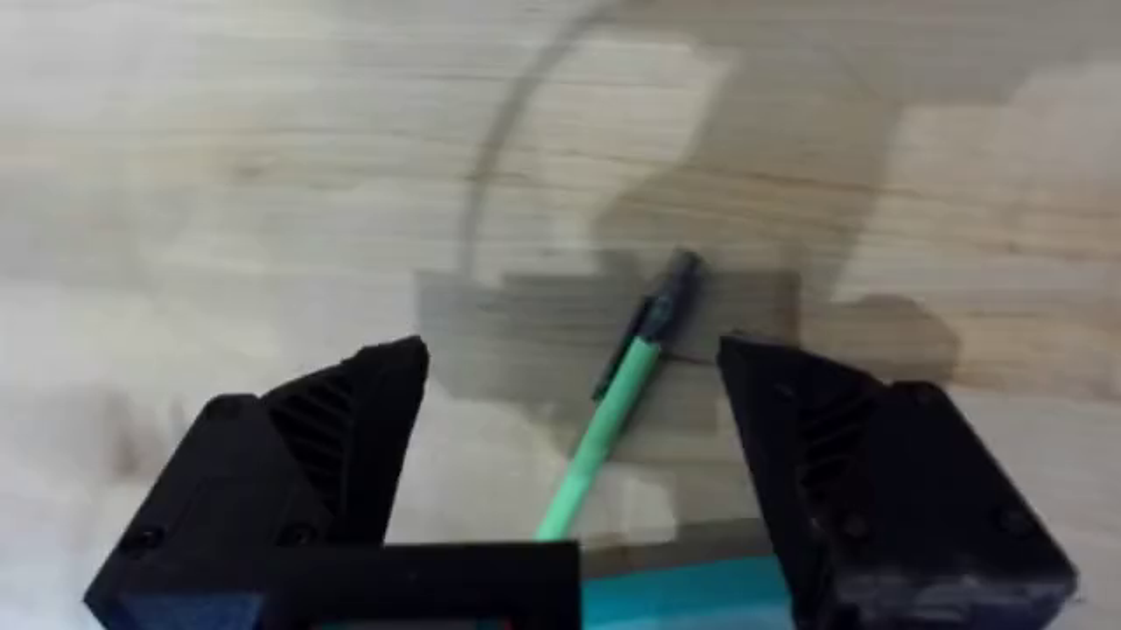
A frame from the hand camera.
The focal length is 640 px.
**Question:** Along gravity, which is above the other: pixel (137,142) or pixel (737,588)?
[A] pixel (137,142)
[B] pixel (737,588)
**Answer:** B

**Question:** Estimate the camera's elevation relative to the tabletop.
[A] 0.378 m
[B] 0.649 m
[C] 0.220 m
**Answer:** C

